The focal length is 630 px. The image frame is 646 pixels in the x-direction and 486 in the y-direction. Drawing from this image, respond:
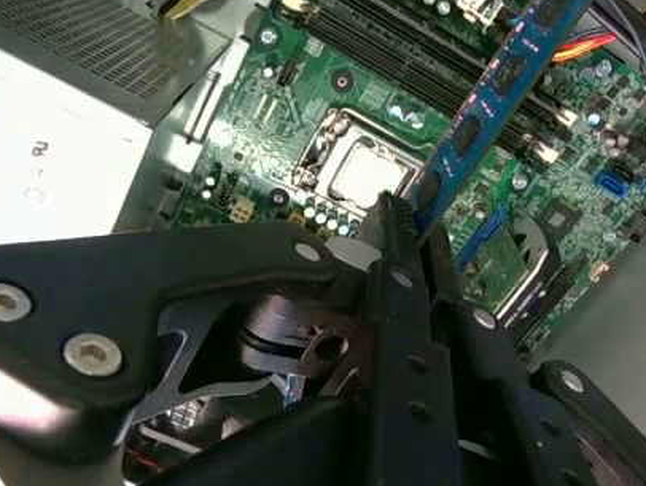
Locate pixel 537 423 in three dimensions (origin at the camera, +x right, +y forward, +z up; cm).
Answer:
(3.2, 9.2, -2.7)

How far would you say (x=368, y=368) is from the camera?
9.1 cm

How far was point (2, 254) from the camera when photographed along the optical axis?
0.083m

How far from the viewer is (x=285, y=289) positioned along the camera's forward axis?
0.359 feet

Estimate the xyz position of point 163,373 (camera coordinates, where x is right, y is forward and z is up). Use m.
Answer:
(-0.024, 0.096, -0.020)

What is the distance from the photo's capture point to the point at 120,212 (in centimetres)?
21.9

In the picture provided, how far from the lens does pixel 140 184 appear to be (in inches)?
9.46

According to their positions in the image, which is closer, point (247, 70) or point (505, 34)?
point (505, 34)

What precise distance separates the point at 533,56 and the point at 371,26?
0.589 ft

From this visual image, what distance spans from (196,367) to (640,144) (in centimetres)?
30.7

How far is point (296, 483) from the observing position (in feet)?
0.240

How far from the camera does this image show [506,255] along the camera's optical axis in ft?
1.059

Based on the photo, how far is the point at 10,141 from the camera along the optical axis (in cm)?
20.5

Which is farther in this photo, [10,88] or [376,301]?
[10,88]

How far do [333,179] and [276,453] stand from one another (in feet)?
0.920

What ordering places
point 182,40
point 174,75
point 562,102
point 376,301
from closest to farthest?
point 376,301, point 174,75, point 182,40, point 562,102

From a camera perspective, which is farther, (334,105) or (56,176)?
(334,105)

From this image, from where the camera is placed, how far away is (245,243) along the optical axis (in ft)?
0.364

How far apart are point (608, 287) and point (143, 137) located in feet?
0.938

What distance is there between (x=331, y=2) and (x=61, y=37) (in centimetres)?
13.6

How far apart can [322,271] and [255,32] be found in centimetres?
24.7

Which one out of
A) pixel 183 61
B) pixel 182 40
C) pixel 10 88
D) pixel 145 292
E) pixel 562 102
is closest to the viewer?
pixel 145 292

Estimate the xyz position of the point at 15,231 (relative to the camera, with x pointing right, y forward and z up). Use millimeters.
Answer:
(-104, 220, 4)
